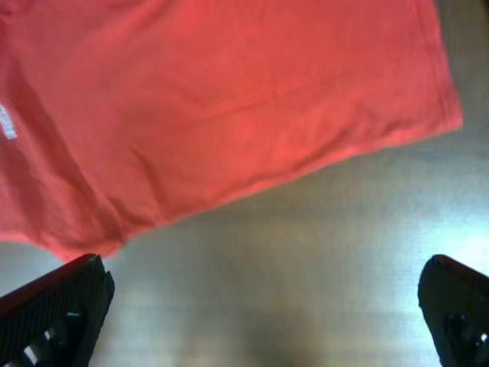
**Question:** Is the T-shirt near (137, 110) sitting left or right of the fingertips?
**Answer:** Pretty sure it's left.

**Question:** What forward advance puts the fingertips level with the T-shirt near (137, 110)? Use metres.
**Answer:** Approximately 0.310m.

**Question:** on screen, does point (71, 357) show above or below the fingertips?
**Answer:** In the 2D image, point (71, 357) is below the fingertips.

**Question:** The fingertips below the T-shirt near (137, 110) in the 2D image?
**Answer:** Yes.

